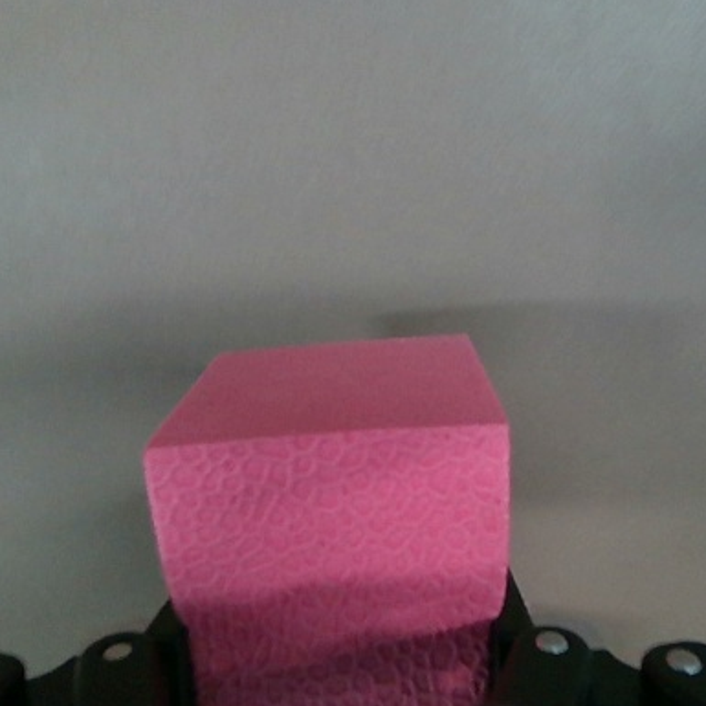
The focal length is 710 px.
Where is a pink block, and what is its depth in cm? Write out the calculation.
Pixel: (329, 481)
Edges: (158, 539), (507, 539)
Size in pixels = 507 - 158 = 349 px
Actual size ≈ 5.6 cm
Distance from the camera = focal length × actual size / size in pixels = 710 × 5.6 / 349 = 11.4 cm
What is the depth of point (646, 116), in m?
0.21
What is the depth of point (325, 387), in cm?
13.0
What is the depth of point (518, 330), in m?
0.22
